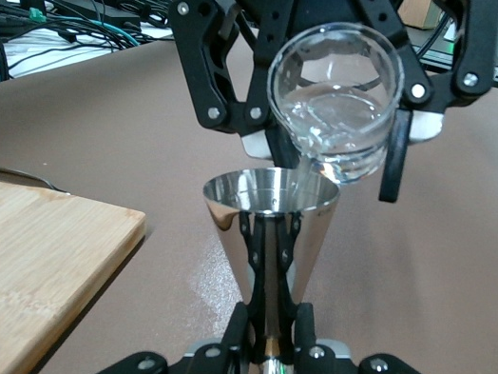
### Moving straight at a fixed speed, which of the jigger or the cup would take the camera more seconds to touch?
the cup

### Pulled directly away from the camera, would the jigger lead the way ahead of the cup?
no

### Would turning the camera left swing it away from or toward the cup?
away from

